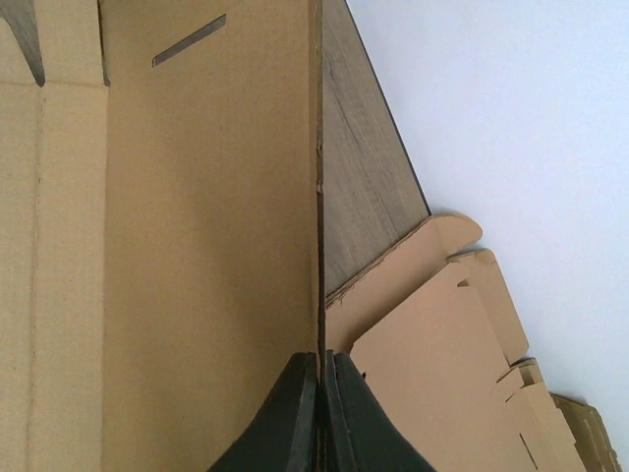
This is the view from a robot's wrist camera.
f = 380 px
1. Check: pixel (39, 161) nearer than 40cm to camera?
yes
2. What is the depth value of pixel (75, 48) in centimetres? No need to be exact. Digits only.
19
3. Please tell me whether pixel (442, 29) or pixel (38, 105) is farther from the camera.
pixel (442, 29)
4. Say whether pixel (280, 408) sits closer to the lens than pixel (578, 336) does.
yes
